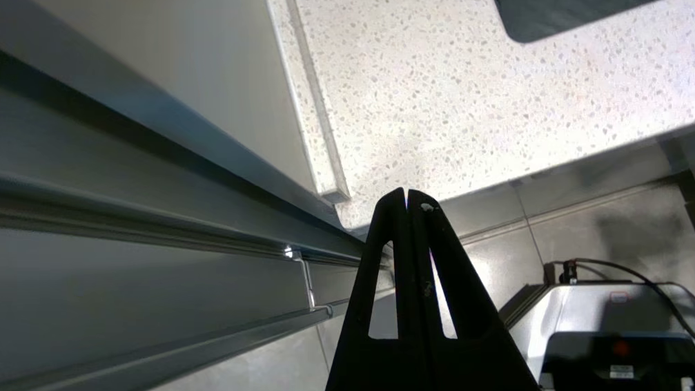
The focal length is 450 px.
Is pixel [681, 380] farther from the camera than pixel [598, 262], or is it the other way around? Answer in a sentence.
My answer is pixel [598, 262].
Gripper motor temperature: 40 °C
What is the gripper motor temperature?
The gripper motor temperature is 40 °C.
Let me know the depth of the counter @ [453, 96]. Give it in cm. No need to be exact. Tell me briefly.
Maybe 35 cm.
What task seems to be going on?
The gripper seems to be near the grey panels on the left, perhaps to open or close one, but the exact task isn't clear.
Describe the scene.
A black two-fingered gripper points into the scene from the bottom, near a speckled white counter. Grey metallic panels with ridges and edges fill the left side. Below the counter there is a grey tiled floor, with a grey and black machine with a cable at the lower right.
What's the depth to pixel [485, 183]? Give it in cm. No need to be exact. Answer in a sentence.
The camera is 34 cm from pixel [485, 183].
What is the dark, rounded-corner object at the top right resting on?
It is resting on the speckled white countertop.
Give me the range from the camera to pixel [528, 98]. Give it in cm. No need to be exact. Tell me briefly.
34 cm.
